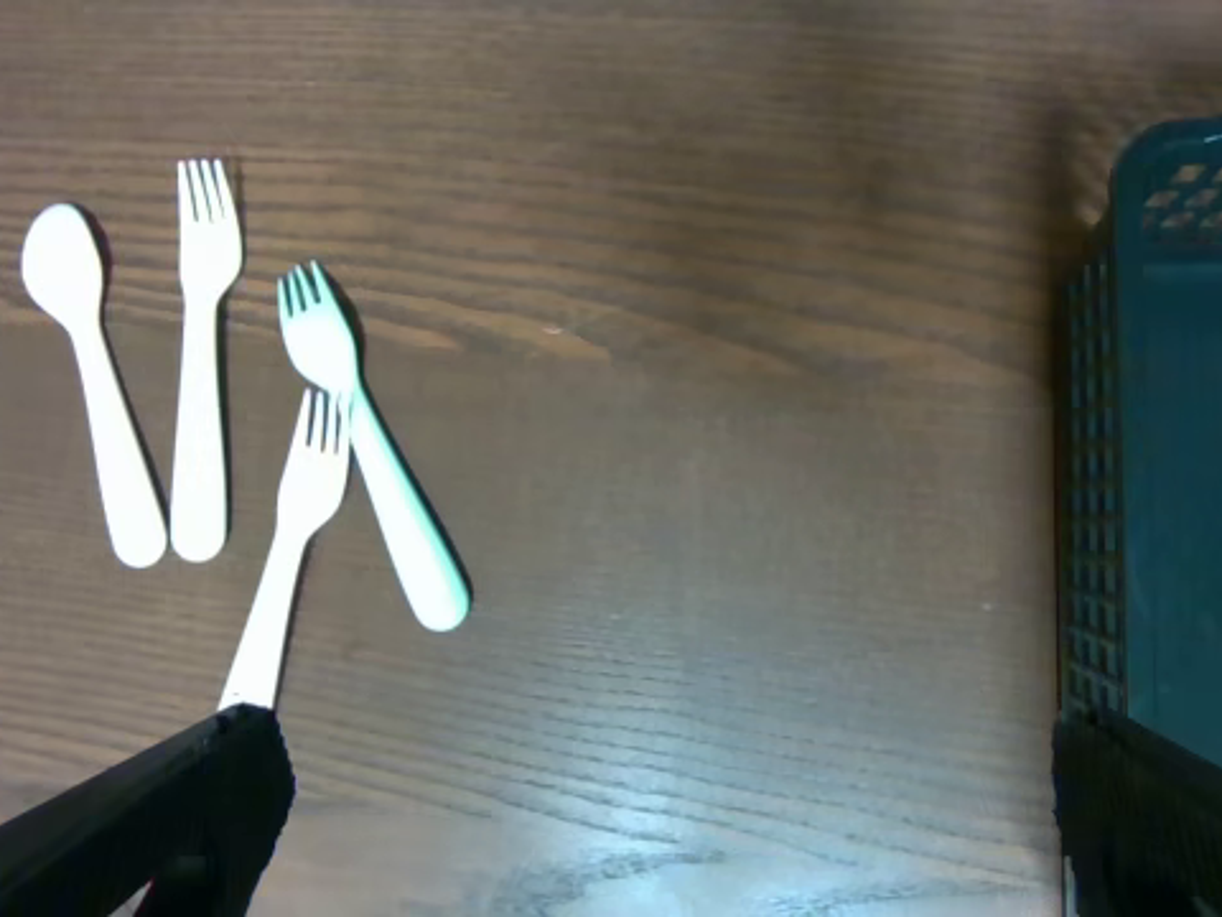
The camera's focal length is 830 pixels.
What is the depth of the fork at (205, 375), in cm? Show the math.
Actual span ~ 16.7 cm
Endpoints: (201, 559), (211, 162)
Apparent span = sqrt((211 - 201)**2 + (559 - 162)**2) = 397 px
Distance from the camera = focal length * actual span / apparent span = 830 * 16.7 / 397 = 34.9 cm
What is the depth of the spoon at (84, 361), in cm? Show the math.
Actual span ~ 16.1 cm
Endpoints: (46, 206), (136, 567)
Apparent span = sqrt((136 - 46)**2 + (567 - 206)**2) = 372 px
Distance from the camera = focal length * actual span / apparent span = 830 * 16.1 / 372 = 35.9 cm
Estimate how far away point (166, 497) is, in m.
0.339
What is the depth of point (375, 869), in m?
0.319
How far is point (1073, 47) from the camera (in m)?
0.317
